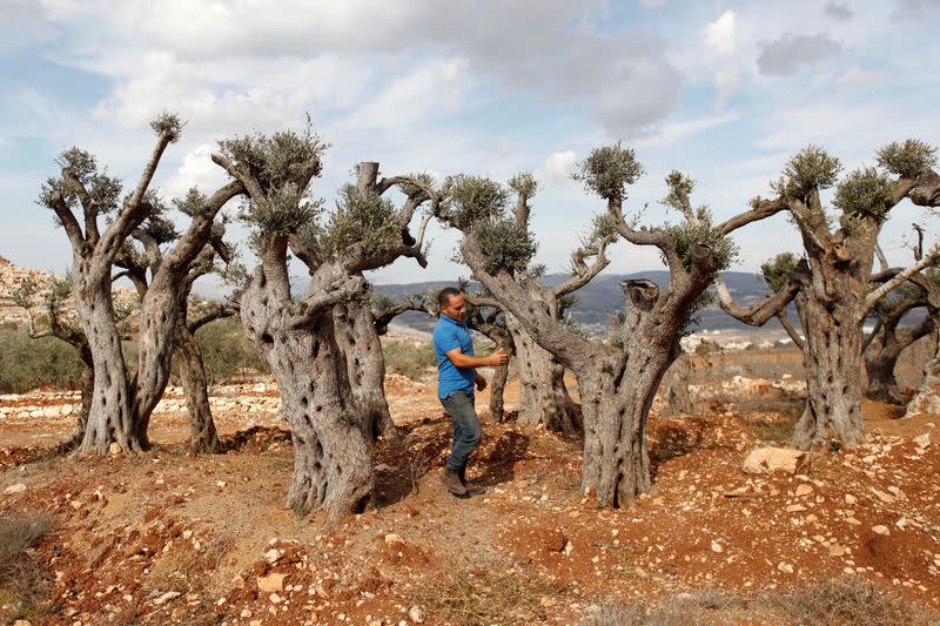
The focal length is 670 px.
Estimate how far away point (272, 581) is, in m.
5.457
